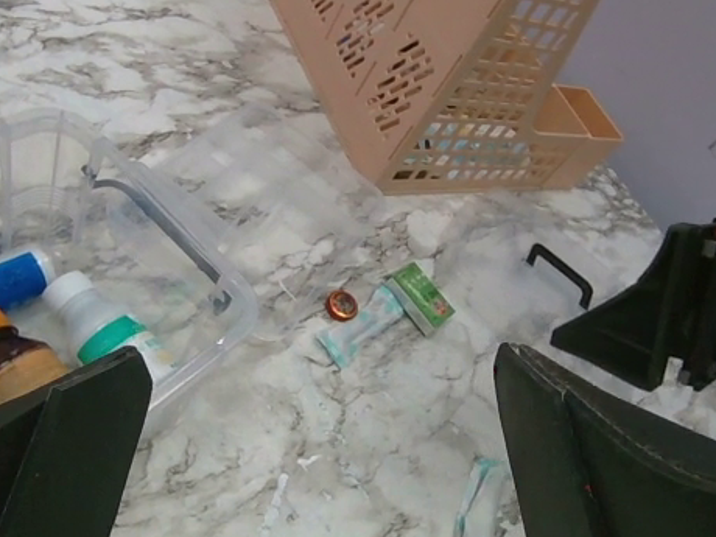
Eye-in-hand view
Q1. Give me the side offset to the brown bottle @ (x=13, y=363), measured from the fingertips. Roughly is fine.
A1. left by 17 cm

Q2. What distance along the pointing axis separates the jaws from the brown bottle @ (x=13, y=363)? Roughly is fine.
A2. 9 cm

